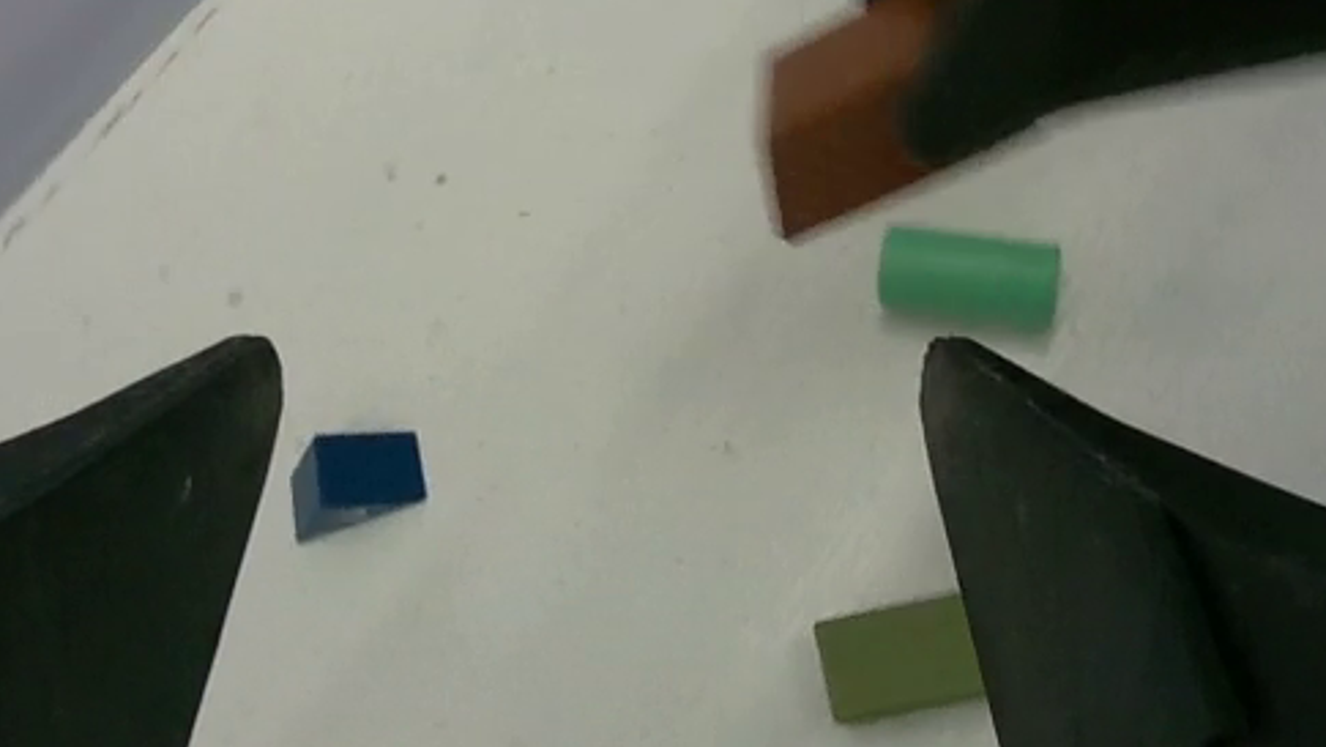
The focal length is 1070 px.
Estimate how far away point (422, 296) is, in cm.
45.4
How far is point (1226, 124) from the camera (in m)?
0.391
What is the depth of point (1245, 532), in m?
0.078
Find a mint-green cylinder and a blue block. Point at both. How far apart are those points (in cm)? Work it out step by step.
Mint-green cylinder: pixel (936, 274), depth ≈ 37.0 cm
Blue block: pixel (351, 474), depth ≈ 40.2 cm
Offset across the image ≈ 22.6 cm
Depth offset = 40.2 - 37.0 = 3.2 cm
Total distance = √(offset across the image² + depth offset²) = √(22.6² + 3.2²) = 22.8 cm
